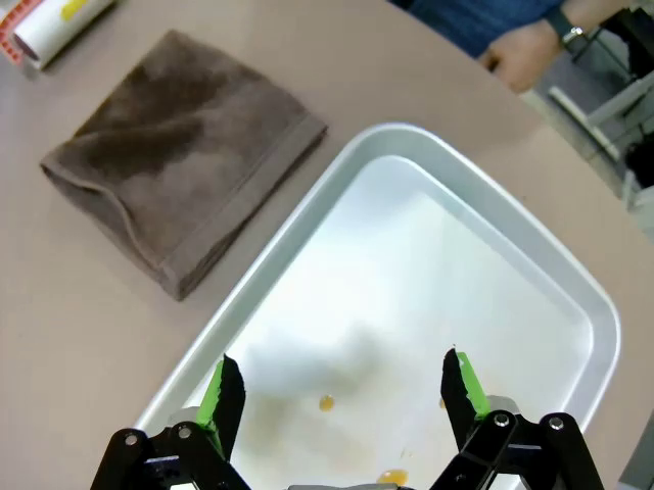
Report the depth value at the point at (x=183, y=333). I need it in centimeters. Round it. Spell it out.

twenty-four centimetres

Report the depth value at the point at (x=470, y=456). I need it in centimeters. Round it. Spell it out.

eight centimetres

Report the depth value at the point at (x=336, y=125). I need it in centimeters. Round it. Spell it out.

twenty-eight centimetres

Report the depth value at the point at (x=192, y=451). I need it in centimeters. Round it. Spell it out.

nine centimetres

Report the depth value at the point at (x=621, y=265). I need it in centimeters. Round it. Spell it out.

twenty-nine centimetres

